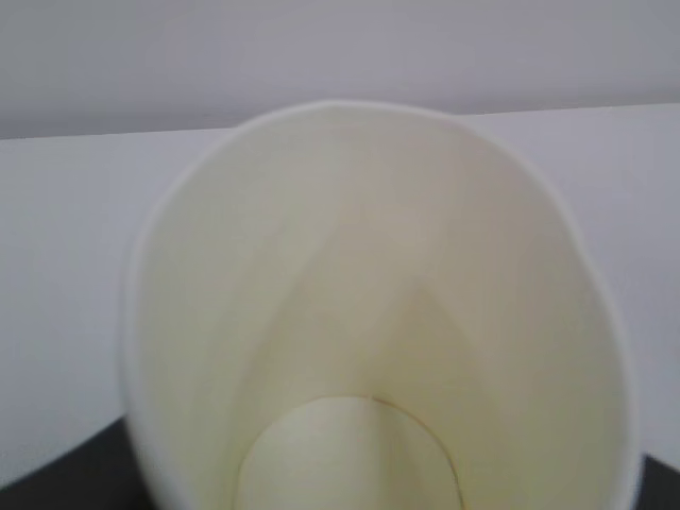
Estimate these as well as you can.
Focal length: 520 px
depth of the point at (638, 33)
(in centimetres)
41.2 centimetres.
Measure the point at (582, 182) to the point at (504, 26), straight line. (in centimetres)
13.8 centimetres.
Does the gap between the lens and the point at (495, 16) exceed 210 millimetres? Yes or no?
Yes.
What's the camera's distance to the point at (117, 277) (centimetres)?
24.1 centimetres.
